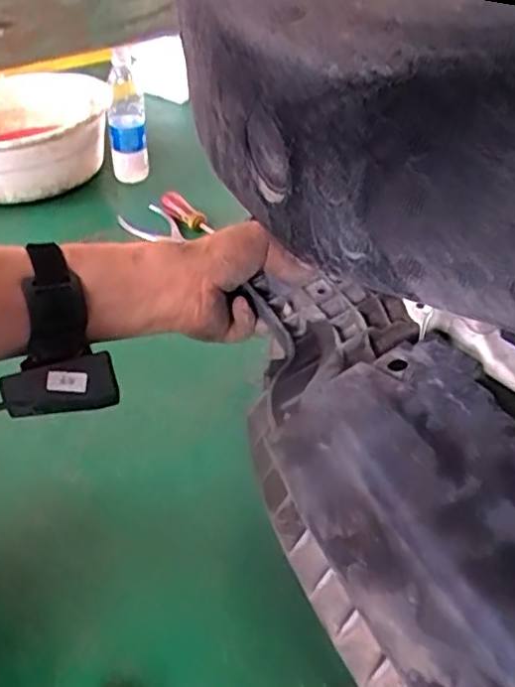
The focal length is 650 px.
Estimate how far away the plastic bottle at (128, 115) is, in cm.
115.9
